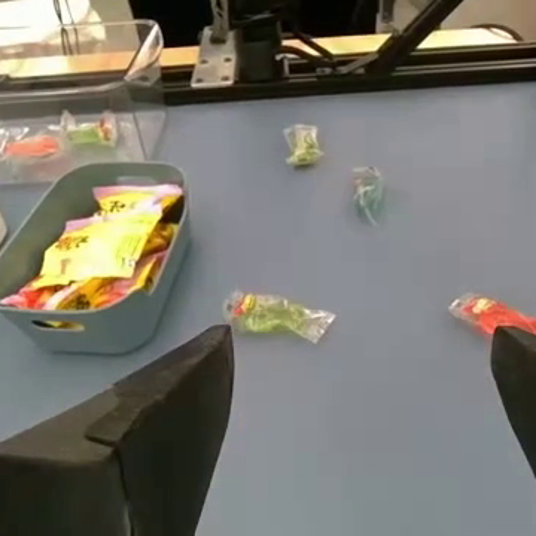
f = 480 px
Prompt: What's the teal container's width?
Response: 164 millimetres.

